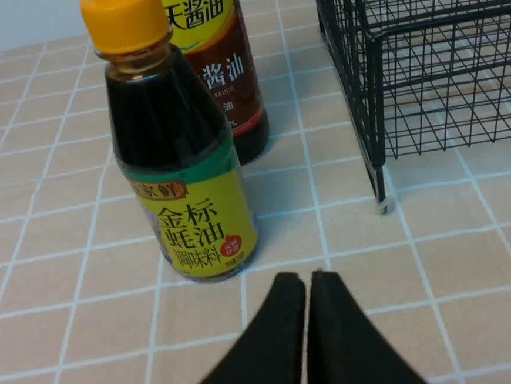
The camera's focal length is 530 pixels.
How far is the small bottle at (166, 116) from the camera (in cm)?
23.3
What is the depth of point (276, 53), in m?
0.479
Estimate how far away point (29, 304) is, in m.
0.302
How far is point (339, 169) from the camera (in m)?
0.354
